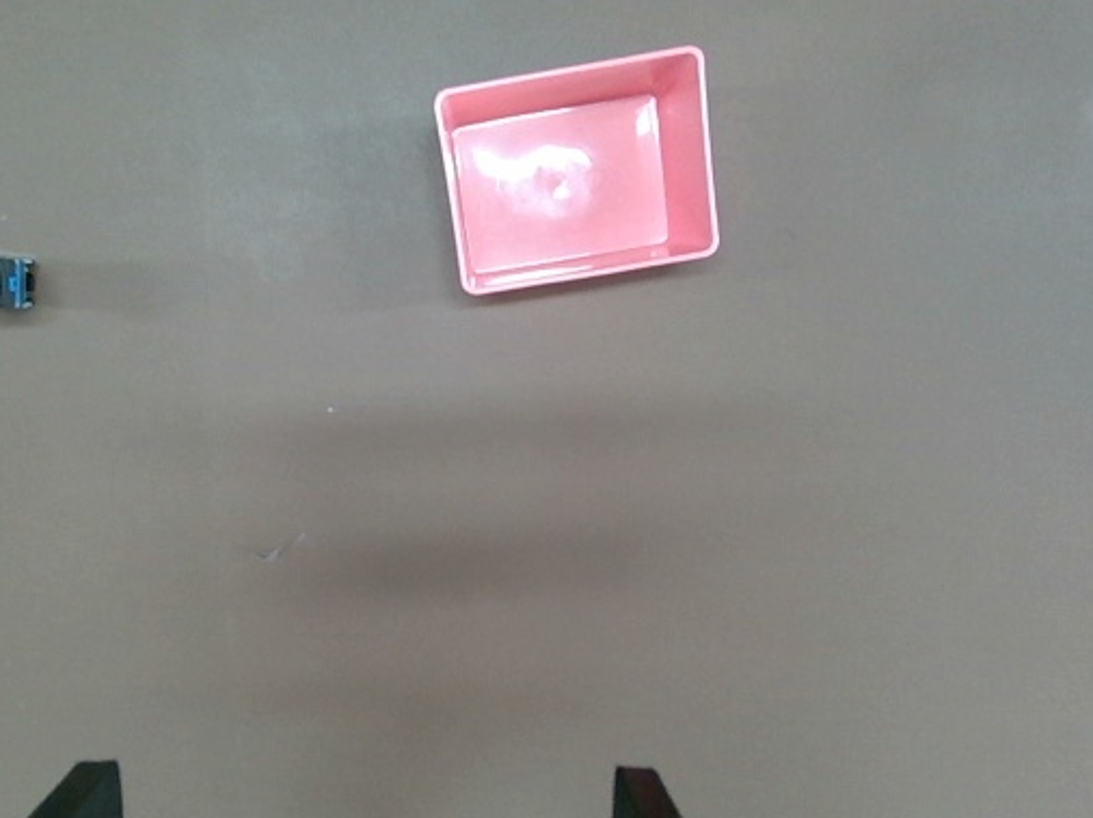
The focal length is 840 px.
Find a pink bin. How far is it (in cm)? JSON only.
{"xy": [577, 167], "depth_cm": 51.5}
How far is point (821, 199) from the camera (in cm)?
52.1
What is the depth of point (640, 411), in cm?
55.5
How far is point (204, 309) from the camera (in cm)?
53.9
